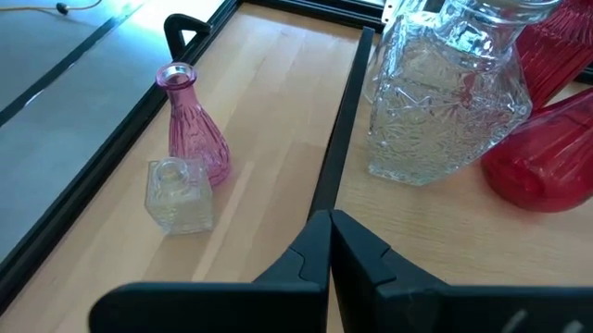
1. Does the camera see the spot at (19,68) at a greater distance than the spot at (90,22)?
No.
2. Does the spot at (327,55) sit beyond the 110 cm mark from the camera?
No.
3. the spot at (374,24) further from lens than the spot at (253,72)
Yes.
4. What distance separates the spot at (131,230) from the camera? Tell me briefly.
Approximately 32.4 cm.
